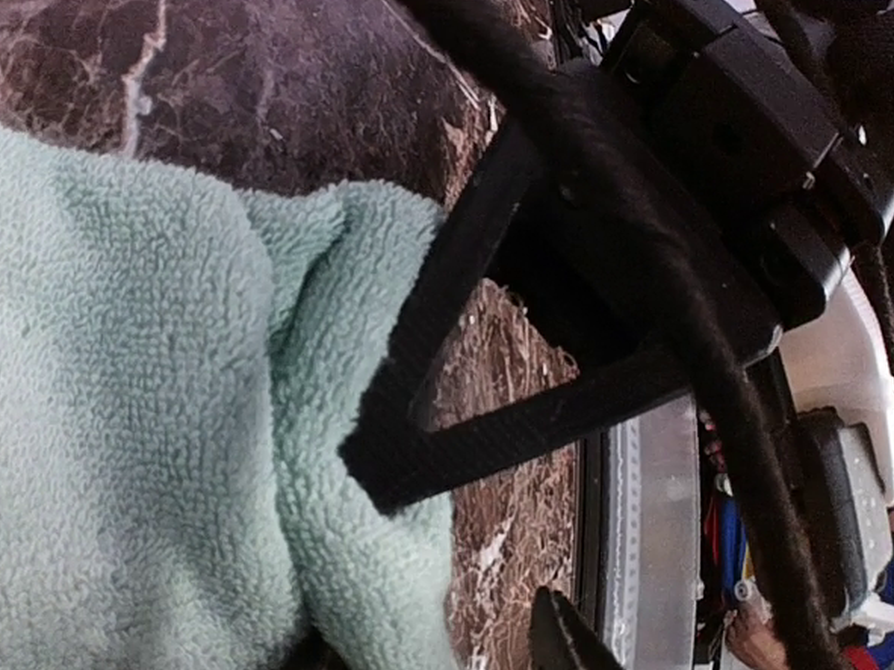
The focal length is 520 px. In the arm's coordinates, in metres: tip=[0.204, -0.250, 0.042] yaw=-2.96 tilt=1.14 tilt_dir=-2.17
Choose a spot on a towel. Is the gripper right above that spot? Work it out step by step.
Towel: pixel (179, 331)
Going straight down, the gripper lands at: (342, 599)
Offset right in the image ≈ -0.052 m
Offset up in the image ≈ 0.047 m
Image right, in the arm's axes = (cos(yaw), sin(yaw)) = (cos(-2.96), sin(-2.96)) = (-0.984, -0.181)
Image up, in the arm's axes = (-sin(yaw), cos(yaw)) = (0.181, -0.984)
Move = offset right * image right + offset up * image up = -0.052 * (-0.984, -0.181) + 0.047 * (0.181, -0.984) = (0.060, -0.037) m
Goal = tip + move = (0.204, -0.250) + (0.060, -0.037) = (0.264, -0.287) m
Length of the move = sqrt(0.060^2 + (-0.037)^2) = 0.070 m
Lined up (within 0.02 m)? 0.070 >= 0.02, so no
